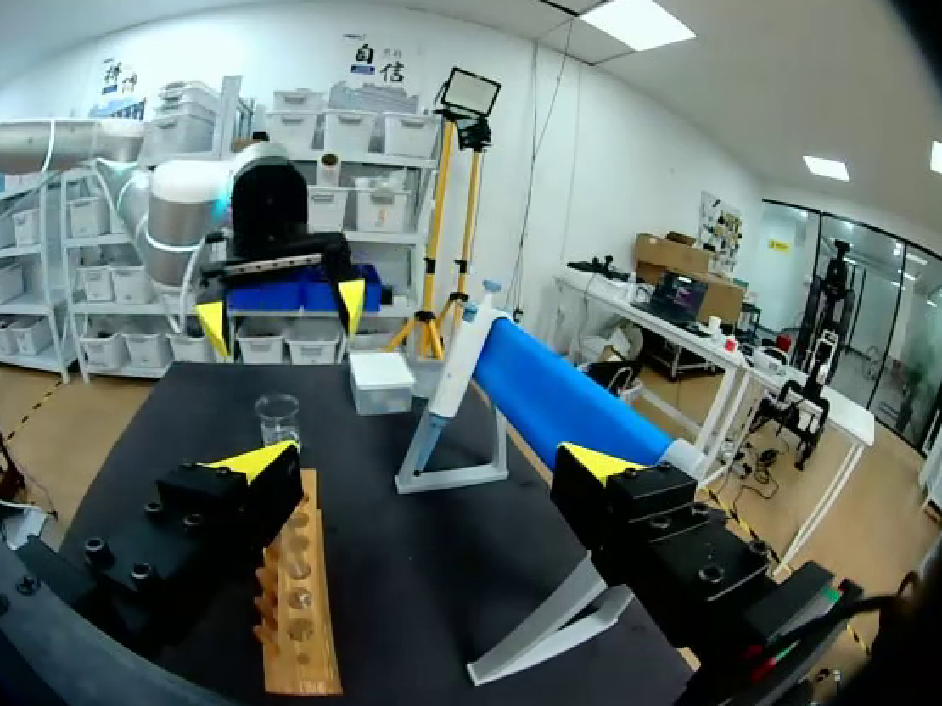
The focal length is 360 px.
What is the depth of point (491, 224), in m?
2.509
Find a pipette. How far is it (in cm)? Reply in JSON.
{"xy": [455, 370], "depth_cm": 34.8}
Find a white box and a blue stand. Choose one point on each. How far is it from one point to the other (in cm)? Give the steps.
White box: at (384, 381), depth: about 62.3 cm
Blue stand: at (567, 403), depth: about 23.1 cm
Difference across the image: about 18.2 cm
Depth difference = 62.3 - 23.1 = 39.2 cm
Distance = sqrt(difference across the image^2 + depth difference^2) = sqrt(18.2^2 + 39.2^2) = 43.2 cm
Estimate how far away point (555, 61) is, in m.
2.198
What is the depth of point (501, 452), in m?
0.474
